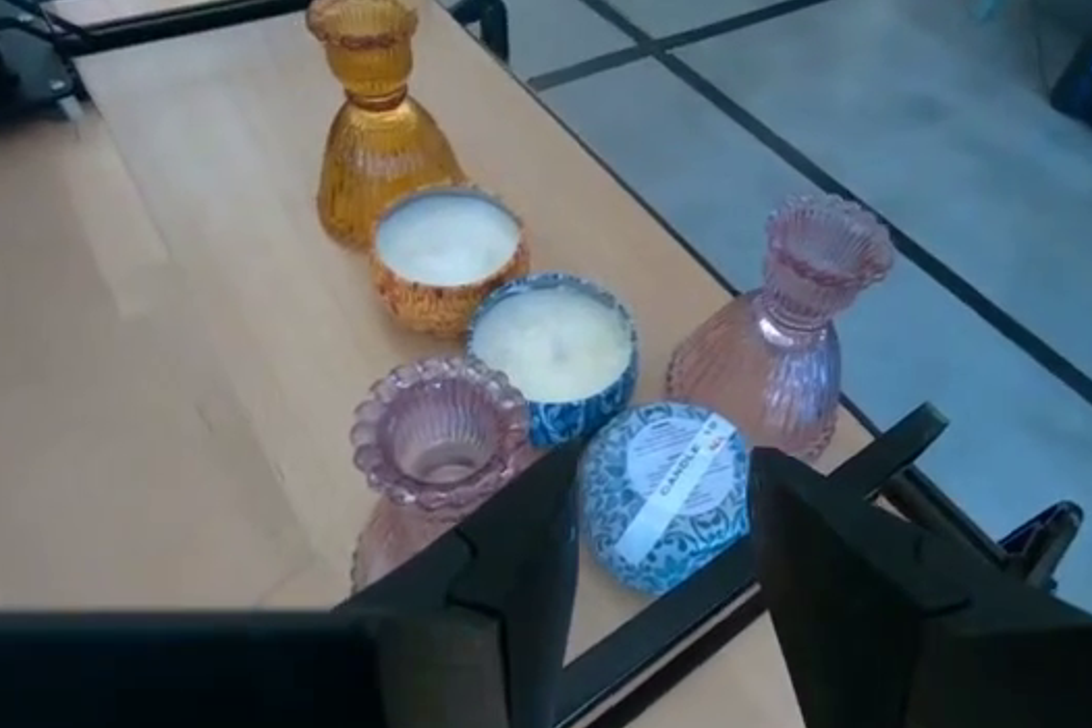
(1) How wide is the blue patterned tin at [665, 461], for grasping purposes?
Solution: About 5.9 cm across.
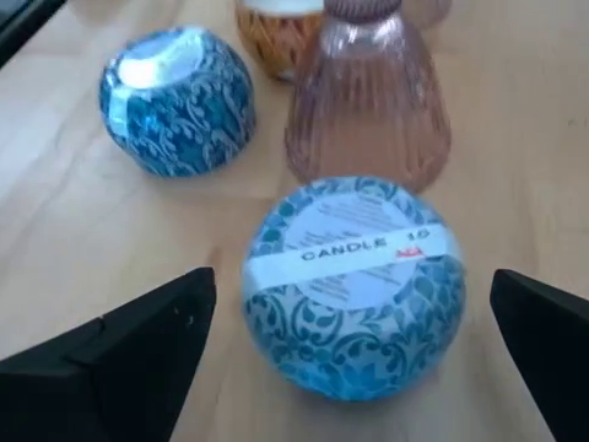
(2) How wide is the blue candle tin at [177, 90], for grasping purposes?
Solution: About 5.7 cm across.
